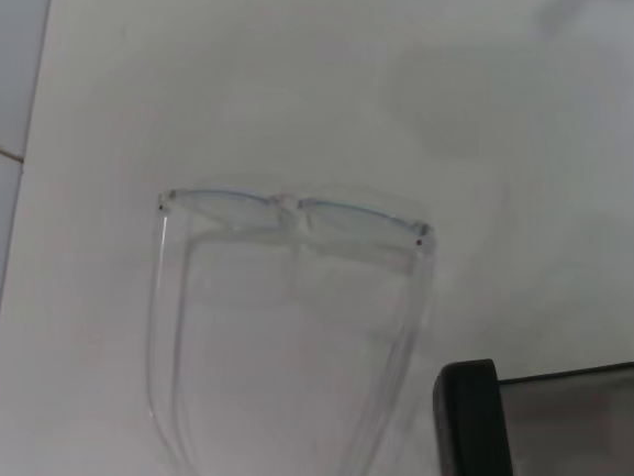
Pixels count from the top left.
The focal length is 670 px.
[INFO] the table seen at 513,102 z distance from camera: 0.308 m.
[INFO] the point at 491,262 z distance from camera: 0.292 m.
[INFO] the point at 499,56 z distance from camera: 0.318 m.
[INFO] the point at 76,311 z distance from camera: 0.404 m.
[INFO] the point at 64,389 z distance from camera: 0.391 m.
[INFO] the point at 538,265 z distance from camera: 0.282 m.
